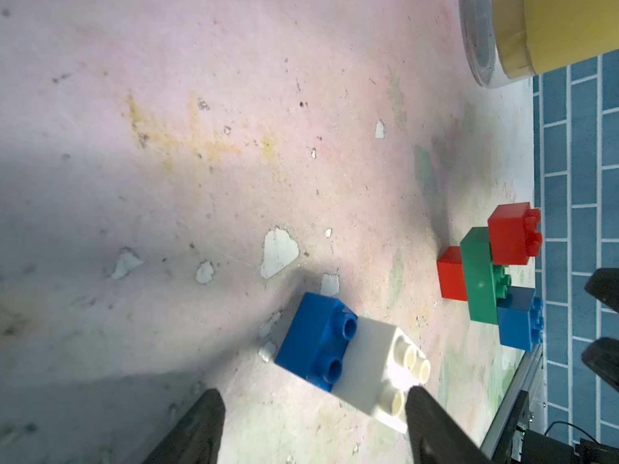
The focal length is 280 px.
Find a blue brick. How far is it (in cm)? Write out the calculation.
Position in the image: (313, 336)
Endpoints: (290, 326), (345, 351)
Span in pixels = sqrt((345 - 290)**2 + (351 - 326)**2) = 60 px
Real span ~ 2.4 cm
Distance from the camera = focal length * real span / span in pixels = 280 * 2.4 / 60 = 11.2 cm
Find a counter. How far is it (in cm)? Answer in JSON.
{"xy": [141, 140], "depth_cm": 8.0}
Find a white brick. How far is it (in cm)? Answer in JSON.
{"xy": [377, 355], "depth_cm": 10.6}
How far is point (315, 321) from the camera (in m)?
0.113
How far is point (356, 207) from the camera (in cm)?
14.9
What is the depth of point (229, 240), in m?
0.099
